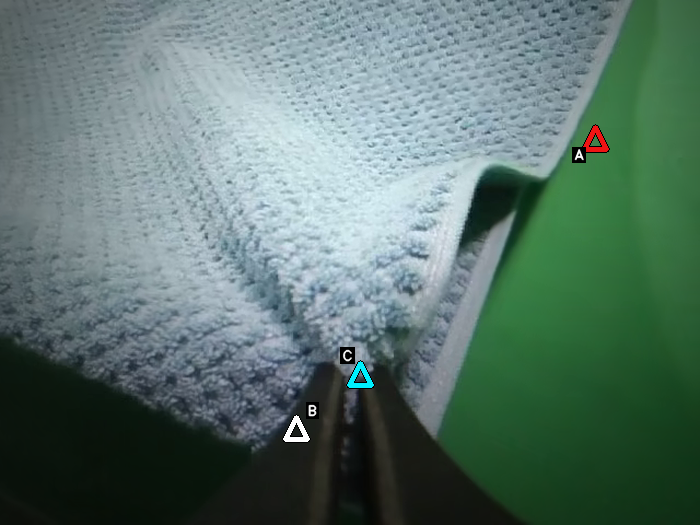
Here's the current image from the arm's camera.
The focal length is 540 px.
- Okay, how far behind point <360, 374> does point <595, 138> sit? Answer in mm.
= 154
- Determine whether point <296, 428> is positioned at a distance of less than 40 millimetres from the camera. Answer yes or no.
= No
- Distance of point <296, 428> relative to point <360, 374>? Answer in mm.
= 25
